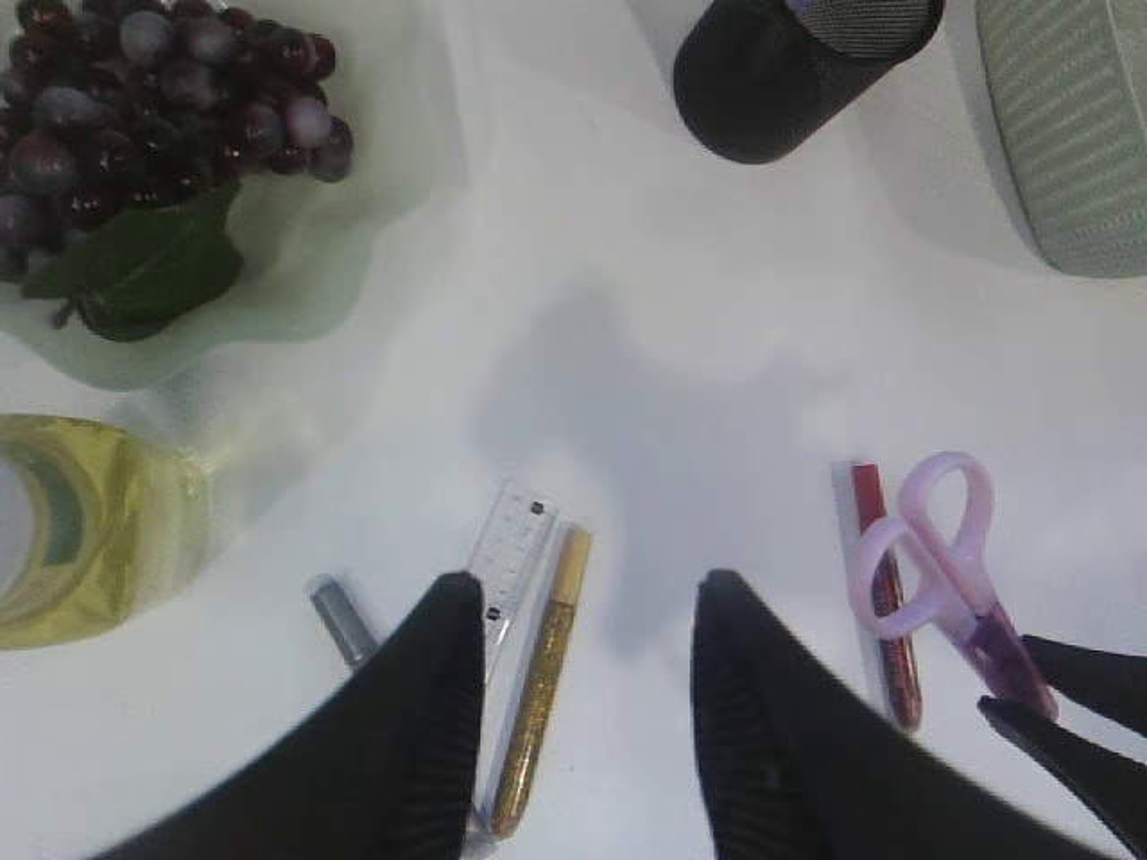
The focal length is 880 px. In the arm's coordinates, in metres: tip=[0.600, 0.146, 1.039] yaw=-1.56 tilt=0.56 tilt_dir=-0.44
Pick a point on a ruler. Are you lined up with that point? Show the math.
Ruler: pixel (506, 570)
Where the gripper would land: (413, 554)
Error right in the picture: about 0.040 m
Error up in the picture: about -0.006 m
Picture right, in the arm's axes = (cos(yaw), sin(yaw)) = (cos(-1.56), sin(-1.56)) = (0.011, -1.000)
Picture up, in the arm's axes = (-sin(yaw), cos(yaw)) = (1.000, 0.011)
Move = error right * picture right + error up * picture up = 0.040 * (0.011, -1.000) + (-0.006) * (1.000, 0.011) = (-0.006, -0.040) m
Goal = tip + move = (0.600, 0.146) + (-0.006, -0.040) = (0.594, 0.106) m
Length of the move = sqrt((-0.006)^2 + (-0.040)^2) = 0.040 m
Lined up (within 0.02 m)? 0.040 >= 0.02, so no
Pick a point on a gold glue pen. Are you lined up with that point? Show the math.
Gold glue pen: pixel (540, 701)
Where the gripper would land: (413, 554)
Error right in the picture: about 0.055 m
Error up in the picture: about -0.062 m
Picture right, in the arm's axes = (cos(yaw), sin(yaw)) = (cos(-1.56), sin(-1.56)) = (0.011, -1.000)
Picture up, in the arm's axes = (-sin(yaw), cos(yaw)) = (1.000, 0.011)
Move = error right * picture right + error up * picture up = 0.055 * (0.011, -1.000) + (-0.062) * (1.000, 0.011) = (-0.061, -0.056) m
Goal = tip + move = (0.600, 0.146) + (-0.061, -0.056) = (0.539, 0.090) m
Length of the move = sqrt((-0.061)^2 + (-0.056)^2) = 0.083 m
Lined up (within 0.02 m)? 0.083 >= 0.02, so no
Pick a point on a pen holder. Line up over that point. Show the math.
Pen holder: pixel (798, 61)
Where the gripper would land: (413, 554)
Error right in the picture: about 0.140 m
Error up in the picture: about 0.202 m
Picture right, in the arm's axes = (cos(yaw), sin(yaw)) = (cos(-1.56), sin(-1.56)) = (0.011, -1.000)
Picture up, in the arm's axes = (-sin(yaw), cos(yaw)) = (1.000, 0.011)
Move = error right * picture right + error up * picture up = 0.140 * (0.011, -1.000) + 0.202 * (1.000, 0.011) = (0.204, -0.138) m
Goal = tip + move = (0.600, 0.146) + (0.204, -0.138) = (0.804, 0.008) m
Length of the move = sqrt(0.204^2 + (-0.138)^2) = 0.246 m
Already lined up (within 0.02 m)? 0.246 >= 0.02, so no
